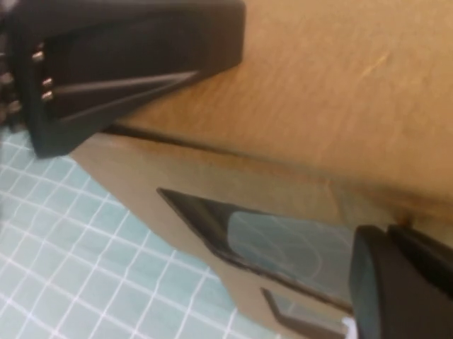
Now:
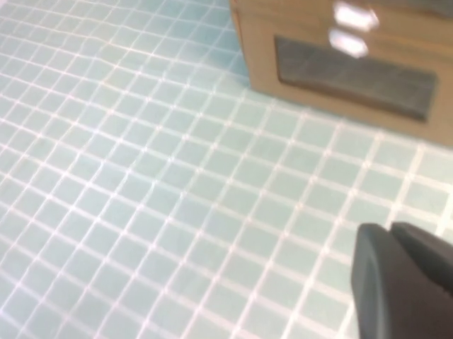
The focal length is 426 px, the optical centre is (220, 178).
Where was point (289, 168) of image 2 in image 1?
out of view
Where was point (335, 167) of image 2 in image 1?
out of view
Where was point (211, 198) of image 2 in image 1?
out of view
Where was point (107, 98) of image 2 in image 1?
[54, 306]
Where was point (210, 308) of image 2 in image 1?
out of view
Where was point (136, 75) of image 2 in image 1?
[94, 268]
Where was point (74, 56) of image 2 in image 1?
[25, 234]
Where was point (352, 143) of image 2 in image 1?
out of view
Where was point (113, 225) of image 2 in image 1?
out of view
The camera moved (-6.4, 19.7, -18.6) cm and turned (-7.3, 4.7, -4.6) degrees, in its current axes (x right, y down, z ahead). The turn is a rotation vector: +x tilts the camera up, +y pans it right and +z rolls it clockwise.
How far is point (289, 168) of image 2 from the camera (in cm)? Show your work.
Same point in image 1: out of view, so can't triangulate
Depth by eye ≈ 53.1 cm
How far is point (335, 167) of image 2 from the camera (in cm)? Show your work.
Same point in image 1: out of view, so can't triangulate
Depth by eye ≈ 51.5 cm
